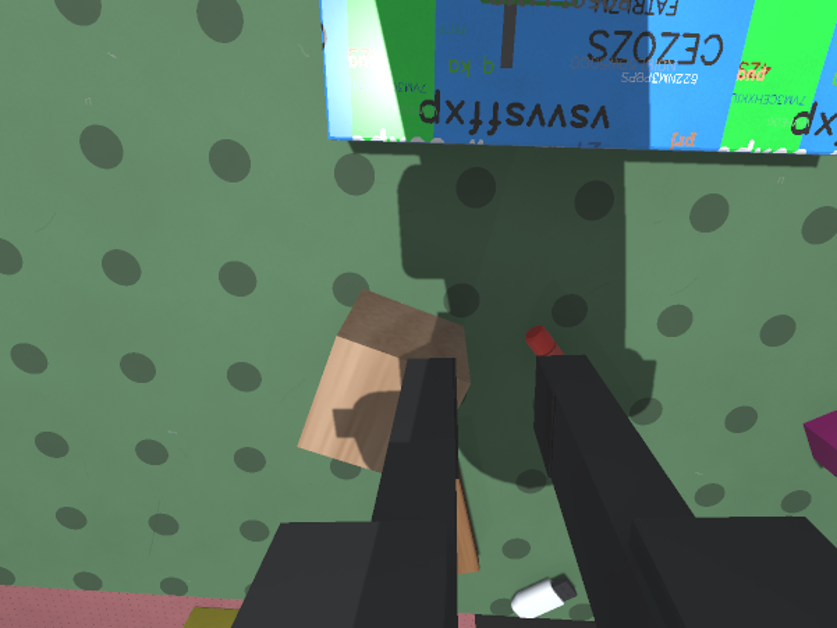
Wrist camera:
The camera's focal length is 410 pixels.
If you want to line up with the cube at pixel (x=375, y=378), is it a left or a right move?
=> Left.
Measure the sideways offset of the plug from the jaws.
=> Right: 4.0 cm.
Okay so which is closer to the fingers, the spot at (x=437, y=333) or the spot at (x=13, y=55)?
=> The spot at (x=437, y=333).
